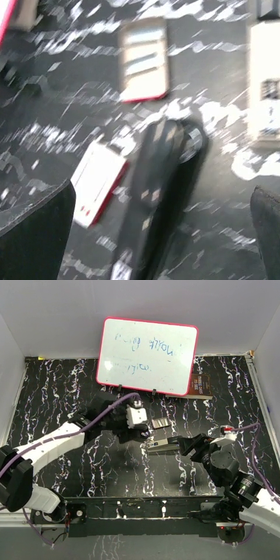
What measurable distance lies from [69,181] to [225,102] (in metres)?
0.17

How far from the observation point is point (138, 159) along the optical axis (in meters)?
0.23

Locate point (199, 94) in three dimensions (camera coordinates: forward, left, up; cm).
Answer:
(27.7, -5.2, 3.9)

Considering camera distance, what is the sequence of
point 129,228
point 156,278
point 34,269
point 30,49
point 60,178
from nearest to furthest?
point 34,269
point 129,228
point 156,278
point 60,178
point 30,49

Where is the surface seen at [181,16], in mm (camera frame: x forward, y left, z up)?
(294, -39, 113)

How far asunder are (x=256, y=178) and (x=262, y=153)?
0.02m

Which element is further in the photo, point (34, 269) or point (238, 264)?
point (238, 264)

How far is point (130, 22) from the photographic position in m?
0.31

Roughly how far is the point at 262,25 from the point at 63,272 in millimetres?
274

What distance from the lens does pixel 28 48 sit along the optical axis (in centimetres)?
35.7

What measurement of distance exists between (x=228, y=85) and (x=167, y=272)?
169 mm

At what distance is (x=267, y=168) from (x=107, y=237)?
0.15 metres

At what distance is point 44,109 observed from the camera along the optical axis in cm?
33.8

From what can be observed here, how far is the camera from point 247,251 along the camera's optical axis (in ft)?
0.80

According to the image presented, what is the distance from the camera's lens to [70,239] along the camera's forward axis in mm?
306

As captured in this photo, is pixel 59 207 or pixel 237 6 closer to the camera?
pixel 59 207

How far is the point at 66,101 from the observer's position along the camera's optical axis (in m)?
0.33

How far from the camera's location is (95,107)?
31.5cm

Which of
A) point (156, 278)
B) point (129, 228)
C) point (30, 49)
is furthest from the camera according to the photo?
point (30, 49)

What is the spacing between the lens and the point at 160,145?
0.23 m

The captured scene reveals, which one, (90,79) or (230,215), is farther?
(90,79)

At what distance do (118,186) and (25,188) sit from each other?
0.346 feet

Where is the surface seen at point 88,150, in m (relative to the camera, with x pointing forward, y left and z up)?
(0.298, 0.046, -0.010)
